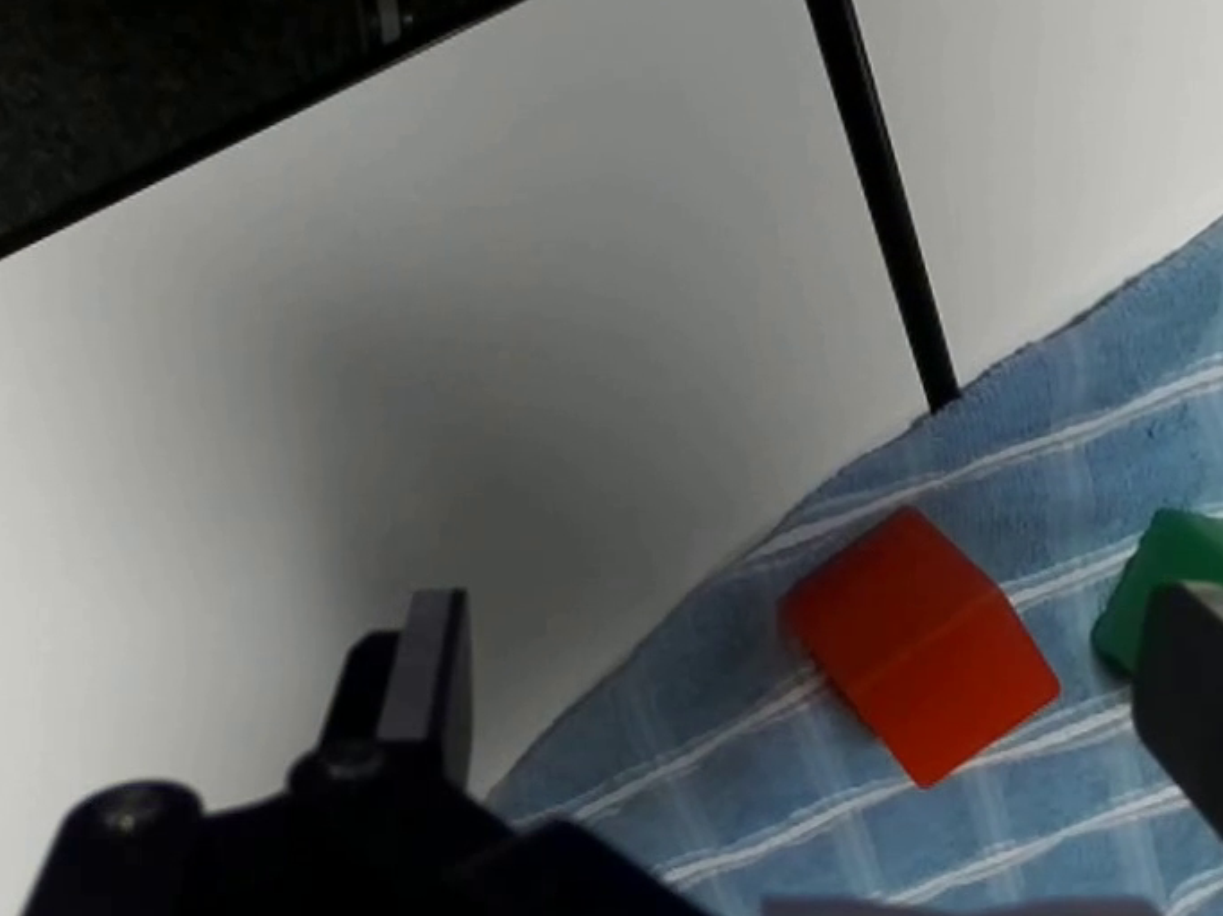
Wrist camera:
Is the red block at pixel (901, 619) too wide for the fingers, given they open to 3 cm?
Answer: yes
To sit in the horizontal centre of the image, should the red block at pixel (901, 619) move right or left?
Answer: left
